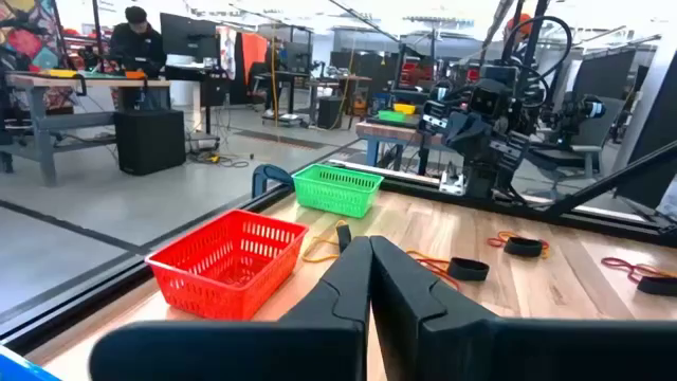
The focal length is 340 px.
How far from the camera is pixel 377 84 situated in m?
4.678

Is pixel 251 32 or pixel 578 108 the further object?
pixel 251 32

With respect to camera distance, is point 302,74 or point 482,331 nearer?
point 482,331

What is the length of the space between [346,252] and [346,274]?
0.63 inches

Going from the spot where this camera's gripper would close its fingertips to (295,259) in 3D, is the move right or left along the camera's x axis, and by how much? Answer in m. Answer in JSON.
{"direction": "left", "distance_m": 0.065}

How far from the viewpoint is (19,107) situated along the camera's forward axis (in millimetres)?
2829

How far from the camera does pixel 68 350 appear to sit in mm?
287

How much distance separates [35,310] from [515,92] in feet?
2.522

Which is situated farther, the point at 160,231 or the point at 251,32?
the point at 251,32

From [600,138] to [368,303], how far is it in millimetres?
2963

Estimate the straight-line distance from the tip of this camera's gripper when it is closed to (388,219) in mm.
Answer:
519

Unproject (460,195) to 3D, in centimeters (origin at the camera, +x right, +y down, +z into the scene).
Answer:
(25.5, 0.3, 72.9)

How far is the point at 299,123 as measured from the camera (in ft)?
17.770

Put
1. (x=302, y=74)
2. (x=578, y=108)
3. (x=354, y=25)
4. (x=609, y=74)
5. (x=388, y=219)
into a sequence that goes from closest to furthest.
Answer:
(x=388, y=219), (x=578, y=108), (x=609, y=74), (x=354, y=25), (x=302, y=74)

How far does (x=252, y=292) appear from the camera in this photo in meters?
0.323

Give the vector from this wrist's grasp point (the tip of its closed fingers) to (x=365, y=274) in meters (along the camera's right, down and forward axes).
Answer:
(-0.005, -0.001, -0.033)

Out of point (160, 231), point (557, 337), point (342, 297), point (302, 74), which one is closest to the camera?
point (557, 337)

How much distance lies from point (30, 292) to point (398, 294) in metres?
2.204

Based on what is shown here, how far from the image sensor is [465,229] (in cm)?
61.8

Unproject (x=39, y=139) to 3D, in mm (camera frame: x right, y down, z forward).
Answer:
(-2444, -442, 2754)

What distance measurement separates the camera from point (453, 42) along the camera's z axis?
3.881 meters

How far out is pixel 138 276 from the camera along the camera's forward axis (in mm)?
376

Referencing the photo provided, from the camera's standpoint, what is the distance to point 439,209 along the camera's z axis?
0.700m

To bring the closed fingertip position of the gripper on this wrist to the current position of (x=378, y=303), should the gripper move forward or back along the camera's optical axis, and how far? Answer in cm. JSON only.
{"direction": "back", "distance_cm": 2.2}

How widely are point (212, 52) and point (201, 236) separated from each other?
4.070 meters

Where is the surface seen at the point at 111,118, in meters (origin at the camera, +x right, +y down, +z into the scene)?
(-2.183, -0.721, 3.238)

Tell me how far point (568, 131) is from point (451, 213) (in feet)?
6.249
